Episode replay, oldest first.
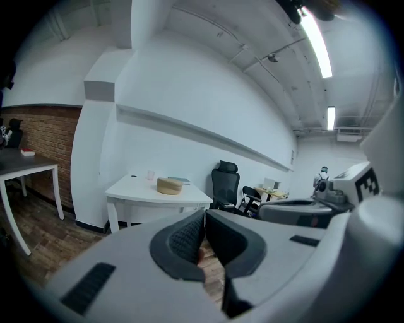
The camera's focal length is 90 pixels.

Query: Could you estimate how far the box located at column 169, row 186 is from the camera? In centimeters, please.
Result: Approximately 70.5 centimeters.
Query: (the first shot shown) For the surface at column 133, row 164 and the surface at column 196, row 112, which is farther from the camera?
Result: The surface at column 196, row 112 is the farther one.
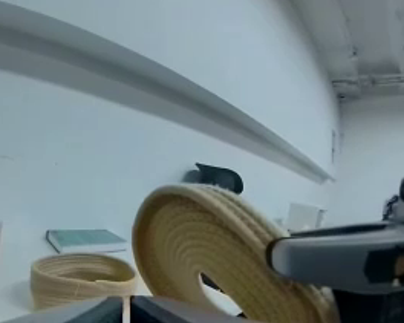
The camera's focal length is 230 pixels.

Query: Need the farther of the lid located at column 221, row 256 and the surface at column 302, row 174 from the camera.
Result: The surface at column 302, row 174 sits farther back.
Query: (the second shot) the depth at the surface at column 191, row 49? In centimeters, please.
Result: 105.7 centimeters.
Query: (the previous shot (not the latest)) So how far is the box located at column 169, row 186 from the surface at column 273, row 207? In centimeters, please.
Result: It comes to 71.0 centimeters.
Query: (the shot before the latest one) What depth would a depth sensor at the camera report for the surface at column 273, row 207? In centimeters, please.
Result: It's roughly 10.8 centimeters from the lens.
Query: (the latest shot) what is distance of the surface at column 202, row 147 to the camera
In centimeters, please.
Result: Somewhere near 137.1 centimeters.
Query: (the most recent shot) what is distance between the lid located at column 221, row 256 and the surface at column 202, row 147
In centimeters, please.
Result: About 120.1 centimeters apart.
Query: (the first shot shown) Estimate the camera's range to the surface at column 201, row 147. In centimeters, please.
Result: The surface at column 201, row 147 sits about 136.1 centimeters away.
